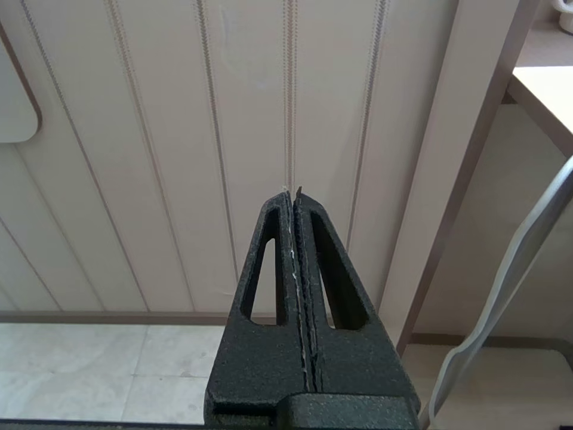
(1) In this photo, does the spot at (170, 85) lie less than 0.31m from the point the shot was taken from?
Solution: nope
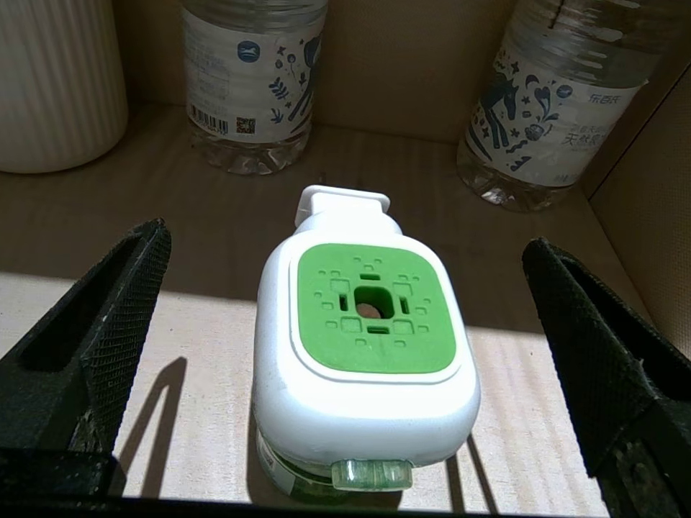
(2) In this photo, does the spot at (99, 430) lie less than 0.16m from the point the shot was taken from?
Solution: yep
